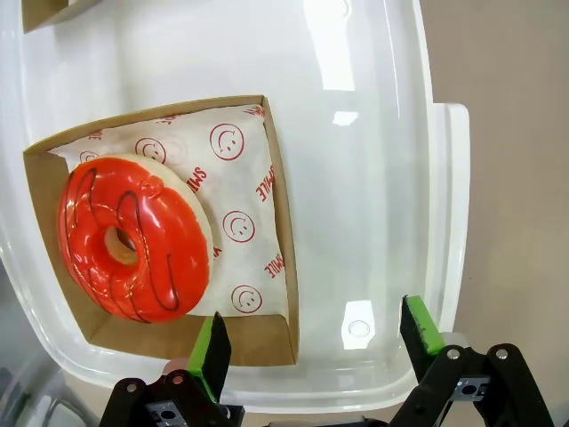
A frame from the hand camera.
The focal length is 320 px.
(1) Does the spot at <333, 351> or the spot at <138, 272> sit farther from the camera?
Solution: the spot at <333, 351>
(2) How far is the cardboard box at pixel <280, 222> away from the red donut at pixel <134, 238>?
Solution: ~2.8 inches
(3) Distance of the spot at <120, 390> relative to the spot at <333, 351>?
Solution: ~5.3 inches
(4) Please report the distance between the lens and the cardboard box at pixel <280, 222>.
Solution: ~6.2 inches
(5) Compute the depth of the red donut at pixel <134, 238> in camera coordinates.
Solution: ~5.4 inches
